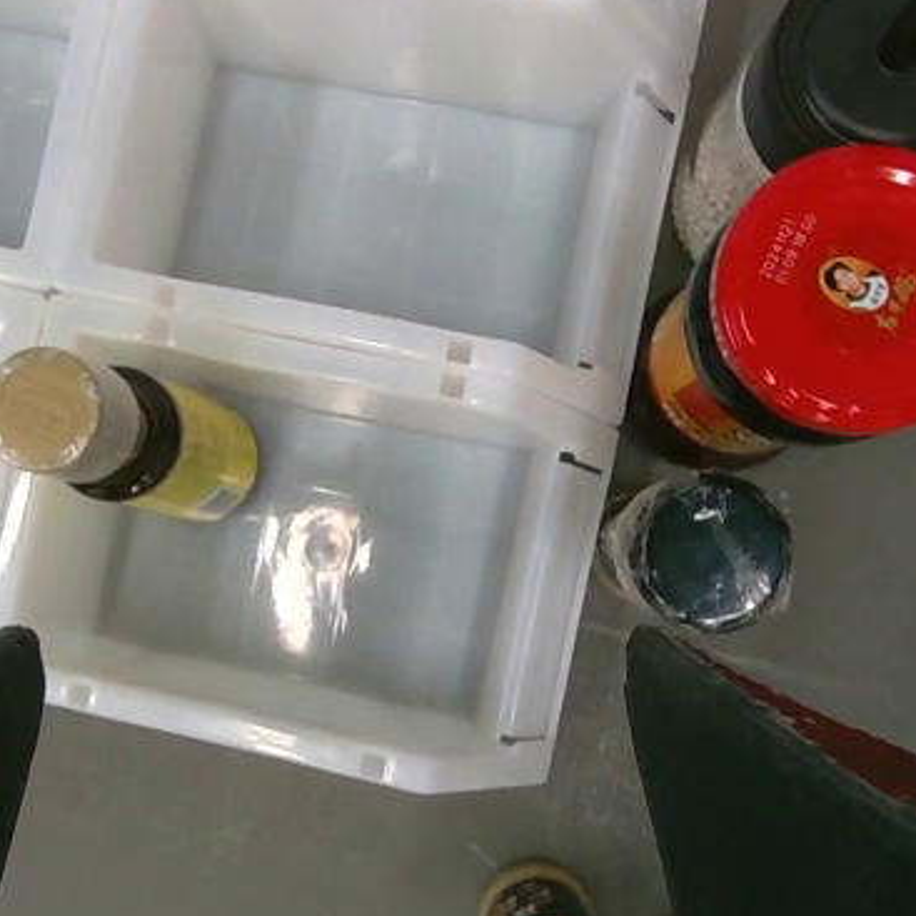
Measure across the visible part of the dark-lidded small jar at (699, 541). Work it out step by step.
Physical span ≈ 3.9 cm
Opposite edges: (684, 626), (711, 474)
Apparent span = √((711 - 684)² + (626 - 474)²) = 154 px
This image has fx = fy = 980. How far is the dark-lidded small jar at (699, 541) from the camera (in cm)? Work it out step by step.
Distance = focal length × physical span / apparent span = 980 × 3.9 / 154 = 24.8 cm
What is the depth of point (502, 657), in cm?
32.1
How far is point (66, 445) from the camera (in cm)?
21.3
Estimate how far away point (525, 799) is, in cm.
35.3
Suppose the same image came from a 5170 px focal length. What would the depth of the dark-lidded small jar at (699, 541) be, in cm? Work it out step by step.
Distance = focal length × physical span / apparent span = 5170 × 3.9 / 154 = 130.9 cm
